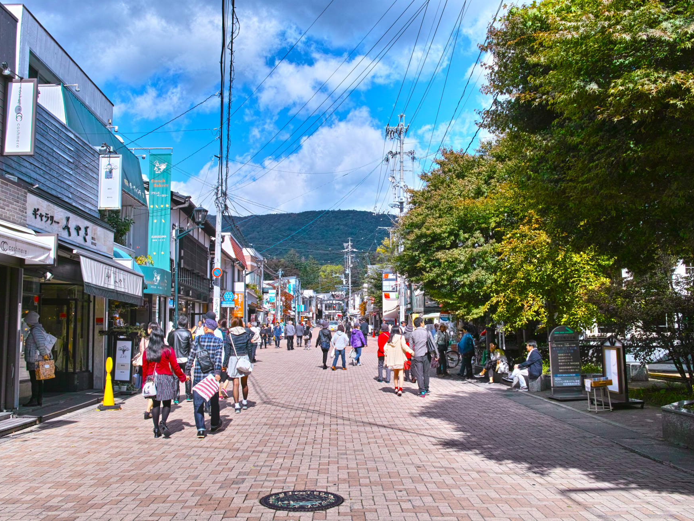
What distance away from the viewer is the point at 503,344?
20.5 metres

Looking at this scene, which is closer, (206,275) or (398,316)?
(206,275)

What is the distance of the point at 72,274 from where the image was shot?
1234 centimetres

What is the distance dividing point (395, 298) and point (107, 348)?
4028cm

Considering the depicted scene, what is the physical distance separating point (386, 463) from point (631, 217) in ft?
13.9

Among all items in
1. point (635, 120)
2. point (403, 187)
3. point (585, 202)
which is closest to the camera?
point (635, 120)

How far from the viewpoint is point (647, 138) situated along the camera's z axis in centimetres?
618

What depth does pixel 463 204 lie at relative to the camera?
1943cm

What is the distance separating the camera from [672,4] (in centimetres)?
606

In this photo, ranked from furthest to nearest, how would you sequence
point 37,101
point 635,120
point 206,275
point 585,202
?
point 206,275
point 37,101
point 585,202
point 635,120

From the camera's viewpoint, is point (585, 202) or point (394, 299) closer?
point (585, 202)

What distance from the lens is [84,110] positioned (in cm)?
1561

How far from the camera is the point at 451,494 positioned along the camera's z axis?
5.78 meters

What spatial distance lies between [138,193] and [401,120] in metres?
24.9

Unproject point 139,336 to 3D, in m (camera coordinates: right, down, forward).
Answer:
(-5.40, 1.96, 15.10)

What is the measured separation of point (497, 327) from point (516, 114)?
14.2 metres

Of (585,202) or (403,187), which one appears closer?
(585,202)

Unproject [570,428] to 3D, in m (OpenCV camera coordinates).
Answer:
(3.66, 2.75, 9.80)

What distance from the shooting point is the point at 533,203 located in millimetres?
8508

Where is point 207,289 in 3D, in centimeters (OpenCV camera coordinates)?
(-1028, 216, 4291)

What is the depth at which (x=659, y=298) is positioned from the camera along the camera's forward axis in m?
11.9

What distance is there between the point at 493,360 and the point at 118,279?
10537 millimetres

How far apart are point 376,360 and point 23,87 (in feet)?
63.3
